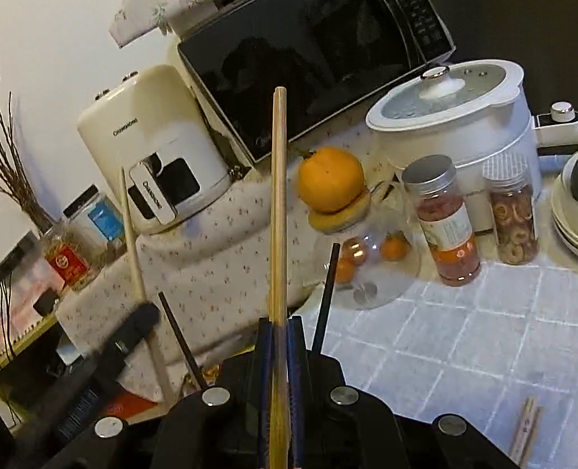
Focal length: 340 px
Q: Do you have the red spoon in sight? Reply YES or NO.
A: NO
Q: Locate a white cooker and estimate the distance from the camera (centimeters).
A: (453, 121), 33 centimetres
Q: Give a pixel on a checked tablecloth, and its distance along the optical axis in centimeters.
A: (565, 350), 23 centimetres
